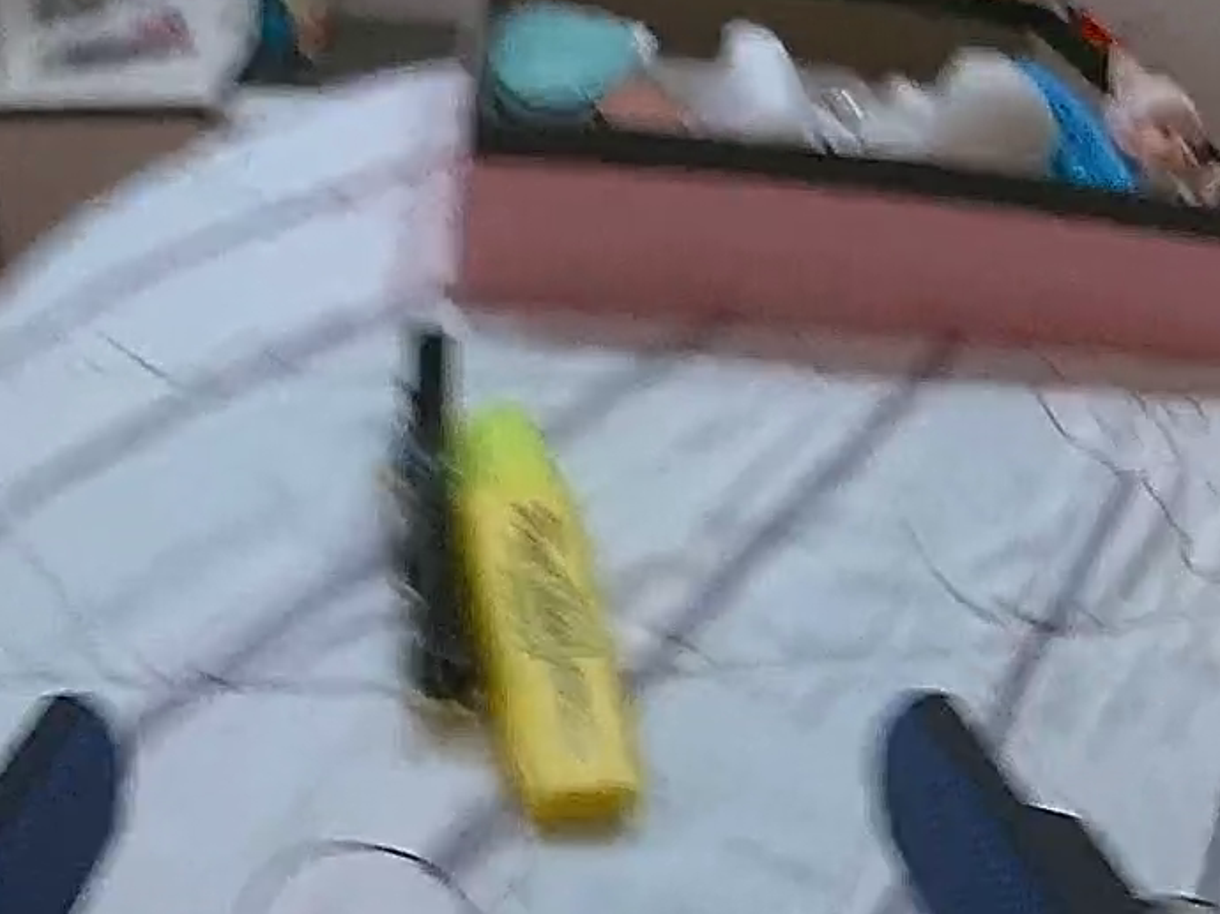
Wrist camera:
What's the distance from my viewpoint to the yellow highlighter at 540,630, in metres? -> Roughly 0.204 m
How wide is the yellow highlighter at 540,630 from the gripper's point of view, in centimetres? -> Roughly 2.5 cm
